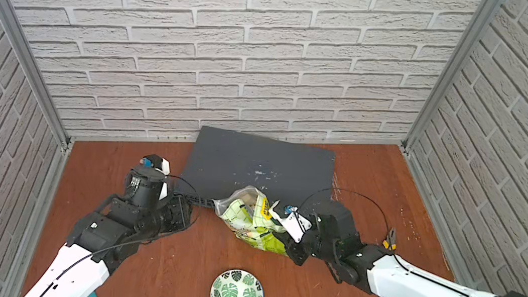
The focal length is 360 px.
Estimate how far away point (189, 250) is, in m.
0.981
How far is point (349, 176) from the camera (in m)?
1.149
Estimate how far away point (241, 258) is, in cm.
95.9
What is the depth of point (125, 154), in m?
1.204
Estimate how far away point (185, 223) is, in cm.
65.8
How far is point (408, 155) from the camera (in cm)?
126.7
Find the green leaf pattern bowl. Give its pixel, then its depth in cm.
(237, 295), 89.0 cm
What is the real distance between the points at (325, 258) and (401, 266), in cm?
16.0
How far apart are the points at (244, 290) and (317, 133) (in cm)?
62.6
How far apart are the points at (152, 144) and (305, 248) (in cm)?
66.9
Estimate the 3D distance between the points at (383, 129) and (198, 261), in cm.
77.9
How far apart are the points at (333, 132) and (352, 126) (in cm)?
6.2
